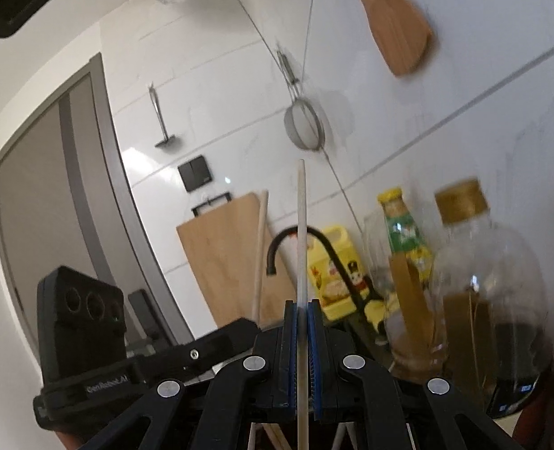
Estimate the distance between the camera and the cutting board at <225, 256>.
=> Roughly 76.3cm.
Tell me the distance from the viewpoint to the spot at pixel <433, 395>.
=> Maybe 5.6cm.
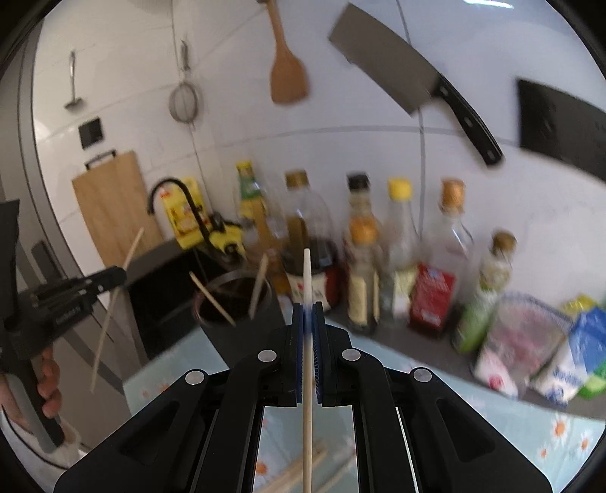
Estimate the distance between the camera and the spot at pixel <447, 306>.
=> Roughly 28.2cm.
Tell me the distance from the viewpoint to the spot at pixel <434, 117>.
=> Maybe 22.7cm.
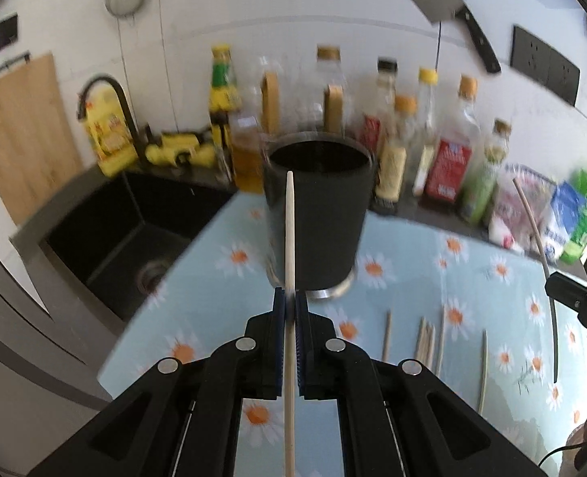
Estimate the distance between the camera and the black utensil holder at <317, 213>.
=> Roughly 21.0cm.
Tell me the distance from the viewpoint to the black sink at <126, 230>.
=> Maybe 61.2cm.
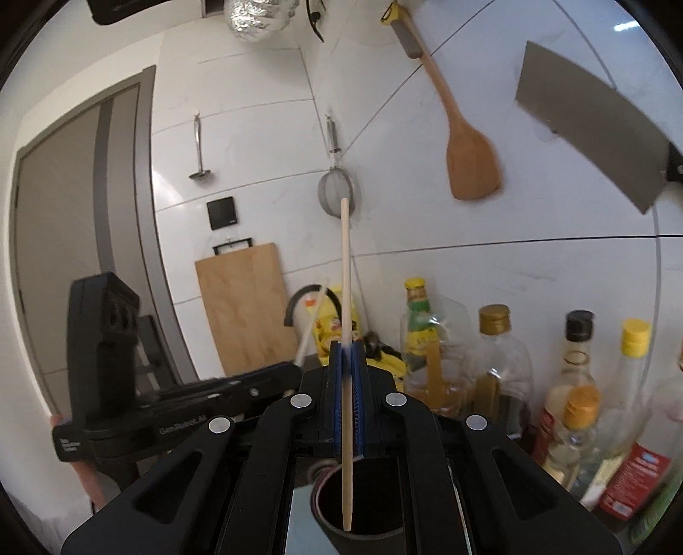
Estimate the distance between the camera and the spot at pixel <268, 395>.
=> Roughly 15.5cm.
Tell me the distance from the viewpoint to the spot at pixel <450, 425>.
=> Maybe 7.1cm.
